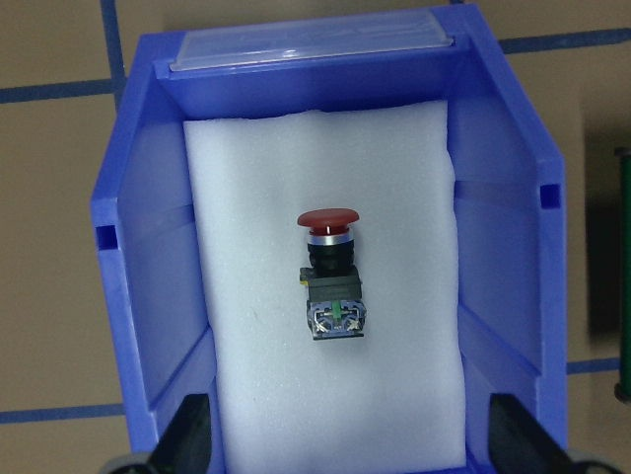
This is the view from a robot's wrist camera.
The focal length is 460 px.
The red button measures 1.6cm across.
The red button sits 26.7cm from the camera.
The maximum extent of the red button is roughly 3.4cm.
